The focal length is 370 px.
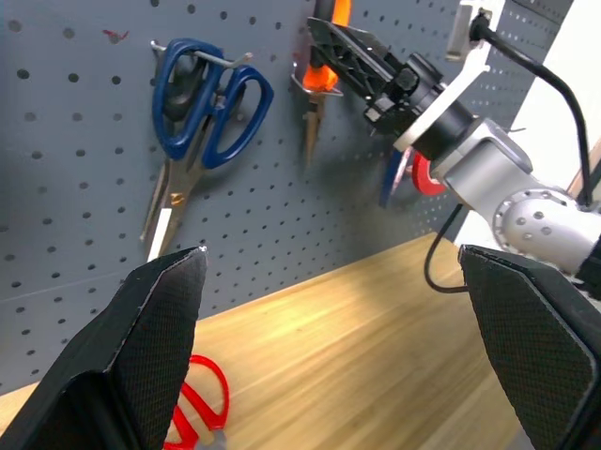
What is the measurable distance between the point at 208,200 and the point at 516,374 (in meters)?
0.287

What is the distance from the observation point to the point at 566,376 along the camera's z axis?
6.2cm

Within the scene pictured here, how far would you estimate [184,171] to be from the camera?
0.261m

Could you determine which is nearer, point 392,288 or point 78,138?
point 78,138

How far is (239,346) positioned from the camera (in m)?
0.400

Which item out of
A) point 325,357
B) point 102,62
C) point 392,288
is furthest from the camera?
point 392,288

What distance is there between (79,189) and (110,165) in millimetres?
26

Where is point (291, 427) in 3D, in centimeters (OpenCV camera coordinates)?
(-0.5, 18.7, 34.3)

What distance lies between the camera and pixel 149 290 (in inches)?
2.86

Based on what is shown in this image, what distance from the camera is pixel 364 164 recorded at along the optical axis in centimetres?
44.8

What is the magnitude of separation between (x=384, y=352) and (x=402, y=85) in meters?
0.311

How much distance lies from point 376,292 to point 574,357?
0.481 metres

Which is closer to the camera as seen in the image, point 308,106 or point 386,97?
point 386,97

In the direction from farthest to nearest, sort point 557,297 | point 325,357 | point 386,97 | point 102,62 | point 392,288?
point 392,288 → point 325,357 → point 386,97 → point 102,62 → point 557,297

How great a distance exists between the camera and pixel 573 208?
0.244 m

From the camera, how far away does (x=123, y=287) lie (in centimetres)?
7.6

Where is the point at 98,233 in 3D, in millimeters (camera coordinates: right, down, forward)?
(-150, 5, 280)

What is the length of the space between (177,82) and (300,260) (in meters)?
0.281

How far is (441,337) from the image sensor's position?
0.484 meters

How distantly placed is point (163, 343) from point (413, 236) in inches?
24.62

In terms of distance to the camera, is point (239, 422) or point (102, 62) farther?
point (239, 422)

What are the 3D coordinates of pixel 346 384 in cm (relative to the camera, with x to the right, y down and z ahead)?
(5.3, 16.9, 39.3)

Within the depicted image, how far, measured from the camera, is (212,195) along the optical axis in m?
0.329
